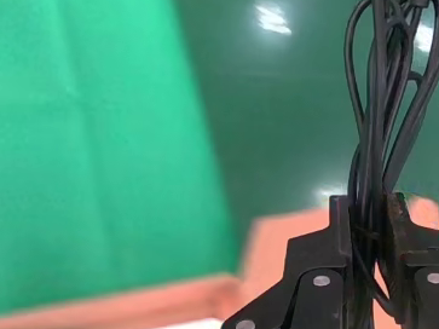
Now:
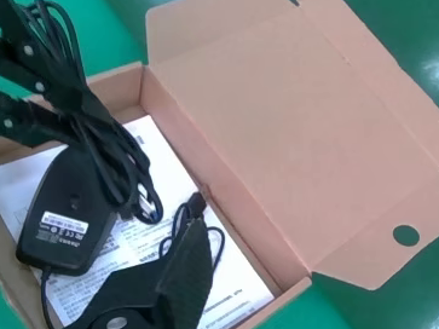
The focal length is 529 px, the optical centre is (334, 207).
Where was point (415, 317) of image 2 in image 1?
out of view
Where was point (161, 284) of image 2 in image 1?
on the gripper
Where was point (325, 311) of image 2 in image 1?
out of view
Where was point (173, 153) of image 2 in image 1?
out of view
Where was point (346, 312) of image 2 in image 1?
out of view
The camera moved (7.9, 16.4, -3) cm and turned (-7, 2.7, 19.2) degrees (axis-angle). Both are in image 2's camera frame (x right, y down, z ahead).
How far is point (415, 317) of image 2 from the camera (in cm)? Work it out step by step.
In image 1: out of view, so can't triangulate
Depth ≈ 45.3 cm
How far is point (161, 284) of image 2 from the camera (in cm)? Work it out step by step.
In image 1: it moves with the camera, so can't triangulate
Depth ≈ 11.6 cm
